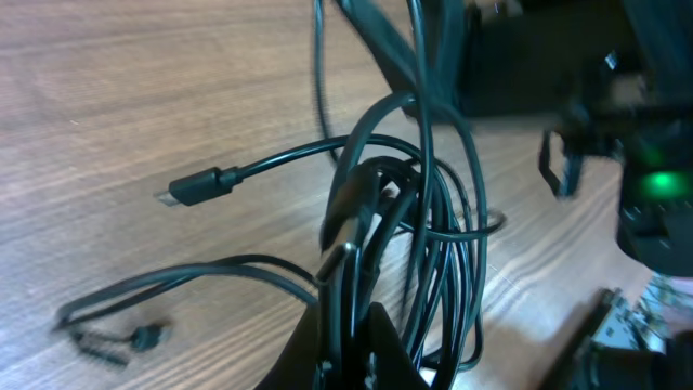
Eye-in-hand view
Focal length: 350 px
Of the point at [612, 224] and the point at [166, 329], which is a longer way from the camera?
The point at [612, 224]

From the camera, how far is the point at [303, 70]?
0.340 m

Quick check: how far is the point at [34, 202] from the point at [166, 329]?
0.113 m

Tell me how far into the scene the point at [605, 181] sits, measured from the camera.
0.594 m

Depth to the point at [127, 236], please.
0.232 m

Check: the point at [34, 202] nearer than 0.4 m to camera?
Yes

